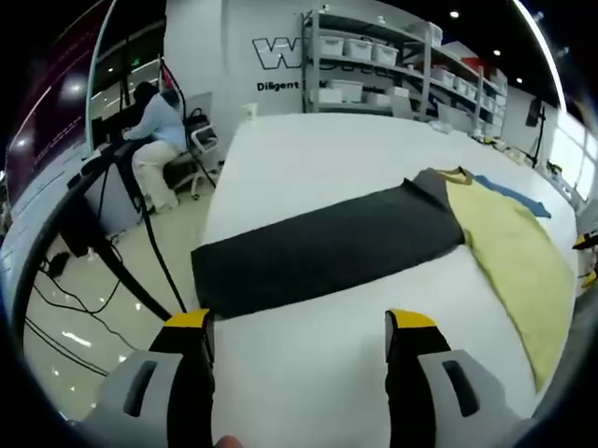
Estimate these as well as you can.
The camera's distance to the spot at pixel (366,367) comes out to 11 centimeters.
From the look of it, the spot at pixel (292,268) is 18 centimeters from the camera.
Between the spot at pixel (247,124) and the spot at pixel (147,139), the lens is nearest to the spot at pixel (247,124).
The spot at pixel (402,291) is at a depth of 15 centimeters.
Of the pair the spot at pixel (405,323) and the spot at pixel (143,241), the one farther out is the spot at pixel (143,241).
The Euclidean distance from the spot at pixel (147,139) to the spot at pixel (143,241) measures 87 centimeters.
